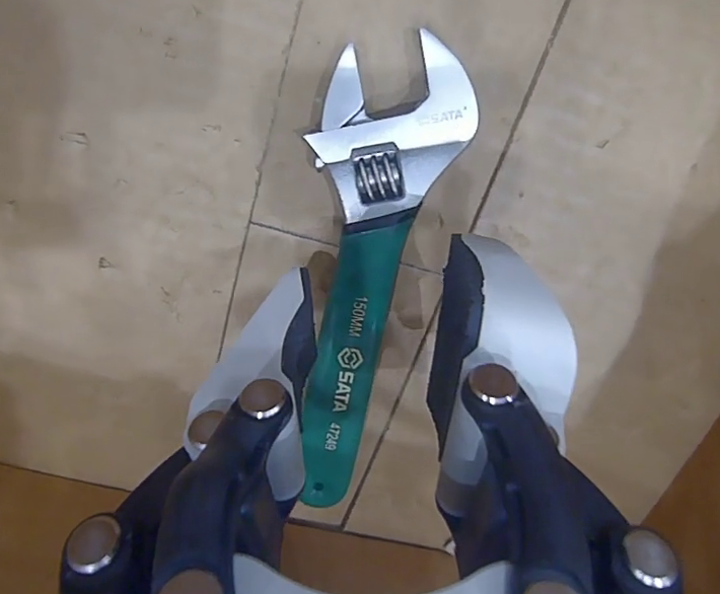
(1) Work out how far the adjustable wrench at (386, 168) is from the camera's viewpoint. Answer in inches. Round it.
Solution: About 5 in.
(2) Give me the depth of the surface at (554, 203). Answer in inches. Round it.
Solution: 5 in from the camera.
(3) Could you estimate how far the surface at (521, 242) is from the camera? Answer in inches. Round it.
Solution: The camera is 5 in from the surface at (521, 242).
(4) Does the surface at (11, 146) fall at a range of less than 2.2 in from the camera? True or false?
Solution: False
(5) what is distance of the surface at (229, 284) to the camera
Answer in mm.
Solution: Around 142 mm.
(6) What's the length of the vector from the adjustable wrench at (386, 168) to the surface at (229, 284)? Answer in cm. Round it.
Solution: I'd say 6 cm.
